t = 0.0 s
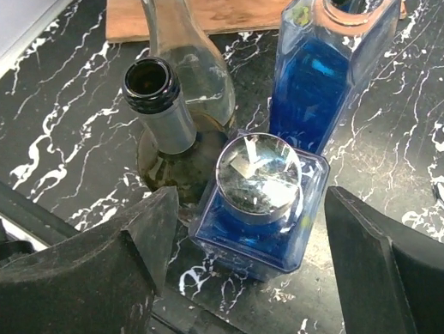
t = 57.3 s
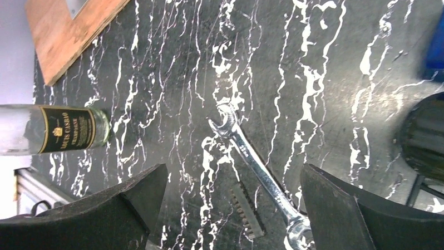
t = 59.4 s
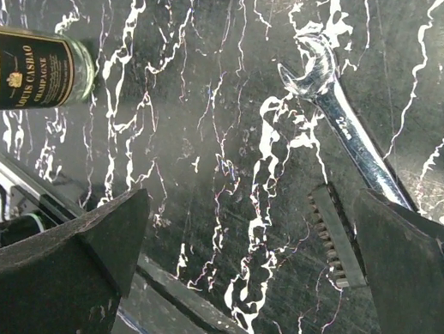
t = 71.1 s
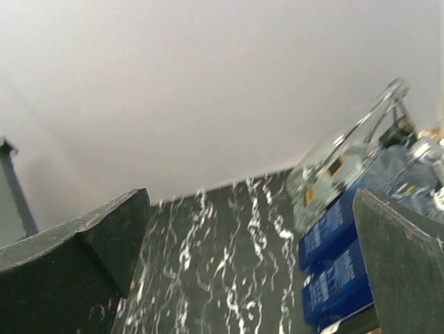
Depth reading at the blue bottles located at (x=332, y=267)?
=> roughly 54.2 cm
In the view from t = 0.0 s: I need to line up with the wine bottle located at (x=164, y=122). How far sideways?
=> left by 4.1 cm
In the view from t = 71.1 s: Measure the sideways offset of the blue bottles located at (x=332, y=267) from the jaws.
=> right by 12.2 cm
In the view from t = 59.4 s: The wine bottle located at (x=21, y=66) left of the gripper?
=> yep
